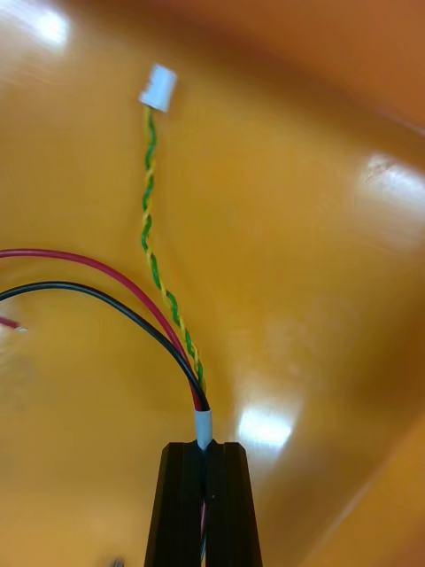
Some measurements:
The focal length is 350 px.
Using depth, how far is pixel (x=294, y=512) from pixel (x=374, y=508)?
Roughly 3 centimetres.
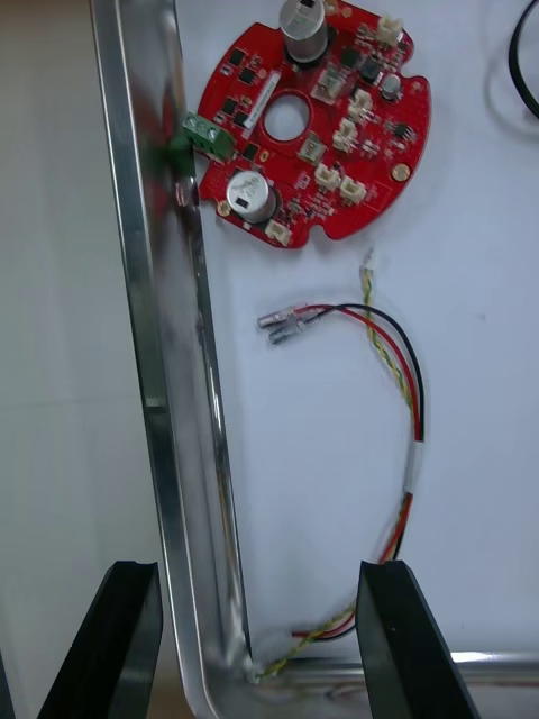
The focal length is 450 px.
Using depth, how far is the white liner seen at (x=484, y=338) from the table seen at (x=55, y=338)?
Roughly 19 centimetres.
